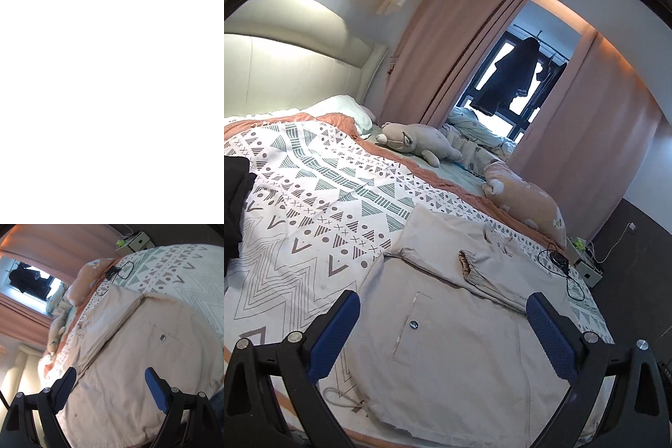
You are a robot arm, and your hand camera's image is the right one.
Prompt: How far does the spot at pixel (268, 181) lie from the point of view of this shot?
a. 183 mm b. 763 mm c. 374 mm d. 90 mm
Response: c

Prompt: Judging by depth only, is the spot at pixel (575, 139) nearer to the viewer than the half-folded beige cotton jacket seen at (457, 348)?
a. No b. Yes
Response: a

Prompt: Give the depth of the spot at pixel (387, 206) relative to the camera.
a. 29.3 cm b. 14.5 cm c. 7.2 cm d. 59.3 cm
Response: d

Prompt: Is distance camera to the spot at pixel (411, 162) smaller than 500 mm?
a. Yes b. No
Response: b

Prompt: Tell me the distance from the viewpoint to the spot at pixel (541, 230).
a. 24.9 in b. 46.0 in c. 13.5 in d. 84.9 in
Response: b

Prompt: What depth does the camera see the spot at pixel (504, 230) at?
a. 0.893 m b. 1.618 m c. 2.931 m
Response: a

